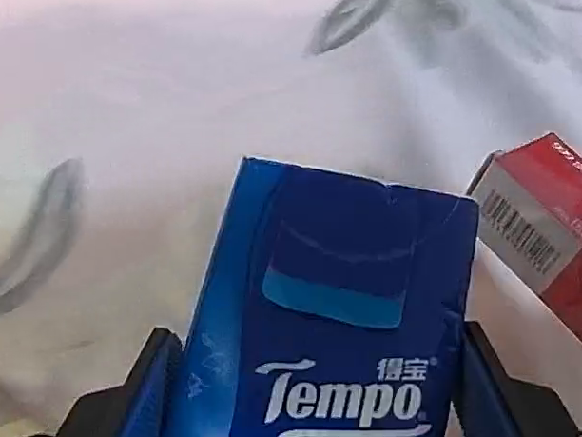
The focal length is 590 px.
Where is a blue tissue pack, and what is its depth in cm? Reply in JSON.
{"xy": [323, 354], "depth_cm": 10.6}
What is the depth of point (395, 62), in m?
0.248
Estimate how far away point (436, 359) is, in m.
0.107
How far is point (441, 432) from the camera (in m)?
0.102
